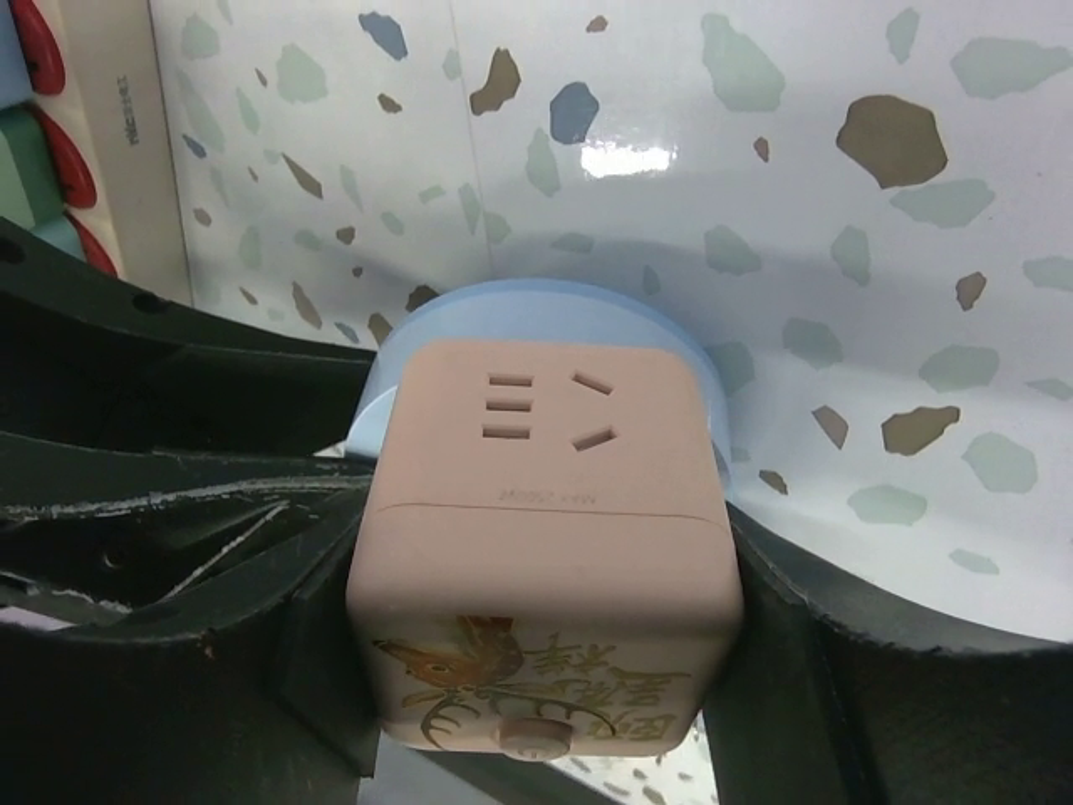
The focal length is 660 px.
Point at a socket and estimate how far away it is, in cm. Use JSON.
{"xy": [545, 587], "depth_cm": 9.0}
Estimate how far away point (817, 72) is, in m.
0.128
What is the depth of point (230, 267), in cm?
27.3
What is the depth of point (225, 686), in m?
0.065
